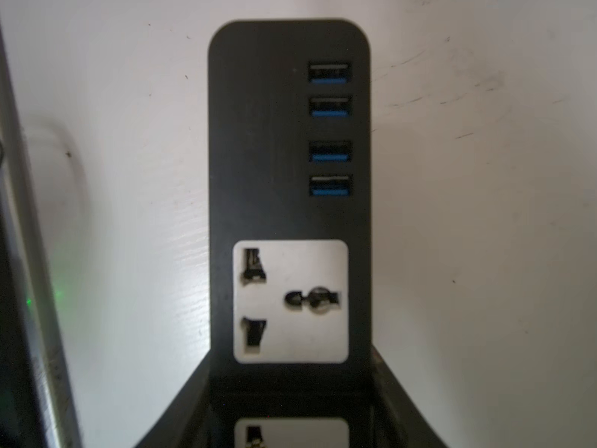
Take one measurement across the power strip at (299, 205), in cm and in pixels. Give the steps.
Actual span ~ 4.8 cm
Opposite edges: (209, 206), (370, 205)
Span in pixels = sqrt((370 - 209)**2 + (206 - 205)**2) = 161 px
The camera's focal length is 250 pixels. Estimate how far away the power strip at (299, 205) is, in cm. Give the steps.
Distance from the camera = focal length * actual span / span in pixels = 250 * 4.8 / 161 = 7.5 cm
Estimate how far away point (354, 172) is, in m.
0.07
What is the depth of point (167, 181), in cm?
16.2
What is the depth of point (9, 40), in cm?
17.4
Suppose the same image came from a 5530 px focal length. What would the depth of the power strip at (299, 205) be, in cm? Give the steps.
Distance from the camera = focal length * actual span / span in pixels = 5530 * 4.8 / 161 = 164.9 cm
